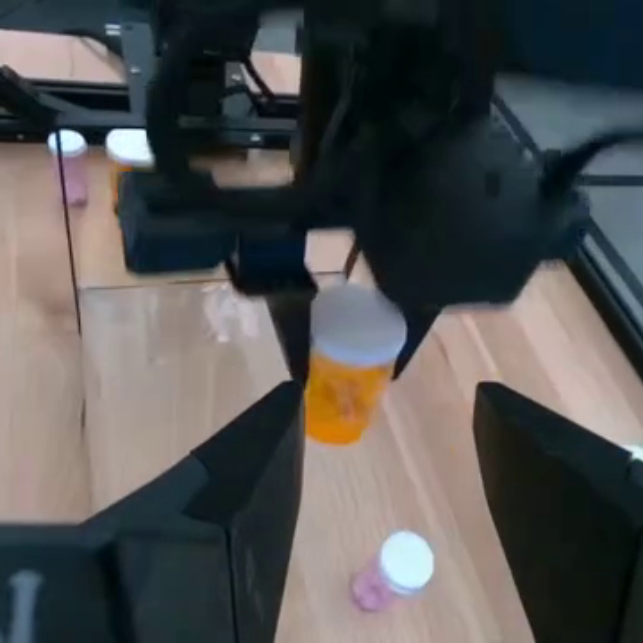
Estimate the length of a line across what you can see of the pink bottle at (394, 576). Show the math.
Actual size ≈ 2.2 cm
Endpoints: (376, 558), (411, 593)
Size in the image = √((411 − 376)² + (593 − 558)²) = 49 px
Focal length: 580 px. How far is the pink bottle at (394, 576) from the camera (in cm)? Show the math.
Distance = focal length × actual size / size in the image = 580 × 2.2 / 49 = 26.0 cm
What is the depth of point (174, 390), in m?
0.368
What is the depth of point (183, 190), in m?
0.189
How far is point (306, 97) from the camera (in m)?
0.205
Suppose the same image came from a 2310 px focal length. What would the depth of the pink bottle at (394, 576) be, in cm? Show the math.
Distance = focal length × actual size / size in the image = 2310 × 2.2 / 49 = 103.7 cm
